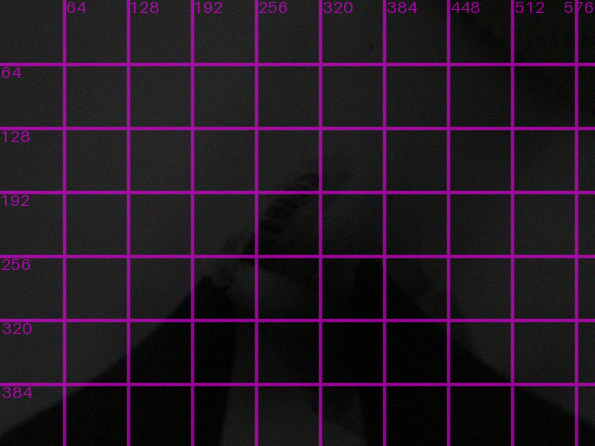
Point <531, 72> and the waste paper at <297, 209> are 2.6 in apart.
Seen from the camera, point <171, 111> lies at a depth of 4.1 in.
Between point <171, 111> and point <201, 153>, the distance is 0.4 in.
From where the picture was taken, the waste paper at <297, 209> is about 4.2 in away.
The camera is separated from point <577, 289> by 4.8 in.
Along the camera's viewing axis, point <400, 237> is 4.5 in out.
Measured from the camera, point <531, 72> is 4.3 in away.
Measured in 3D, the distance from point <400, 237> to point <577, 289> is 2.0 in.
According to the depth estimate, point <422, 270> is 4.6 in from the camera.
